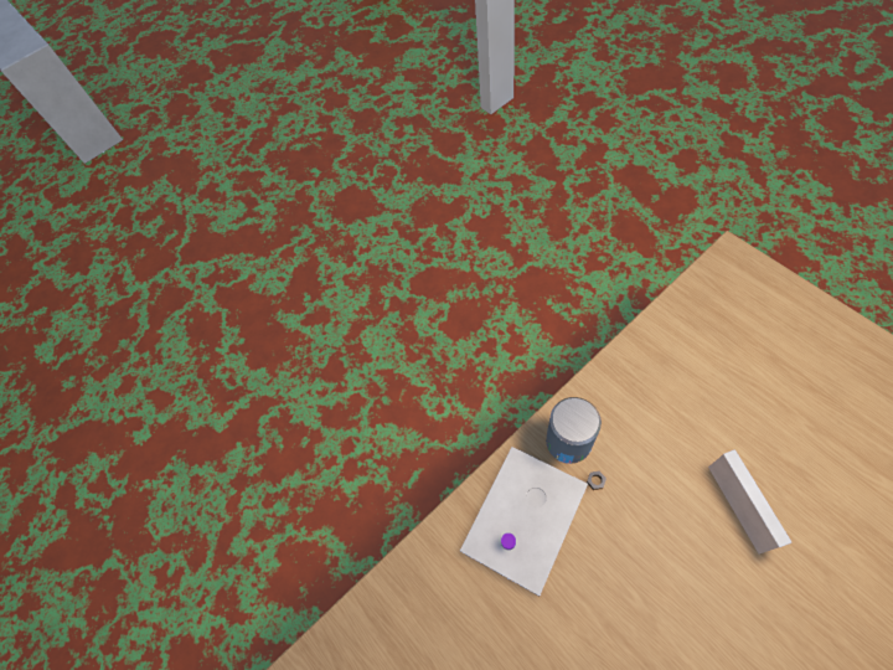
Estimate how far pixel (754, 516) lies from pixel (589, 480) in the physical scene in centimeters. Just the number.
23
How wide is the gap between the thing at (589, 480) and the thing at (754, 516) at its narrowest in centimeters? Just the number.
16
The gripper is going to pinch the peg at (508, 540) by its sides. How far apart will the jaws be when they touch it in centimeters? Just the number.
2
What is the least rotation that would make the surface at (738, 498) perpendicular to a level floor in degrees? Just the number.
0
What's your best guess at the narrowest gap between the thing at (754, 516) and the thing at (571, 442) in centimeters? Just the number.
18
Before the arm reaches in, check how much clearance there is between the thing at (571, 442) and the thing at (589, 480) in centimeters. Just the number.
2
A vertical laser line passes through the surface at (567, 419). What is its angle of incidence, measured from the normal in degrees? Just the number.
0
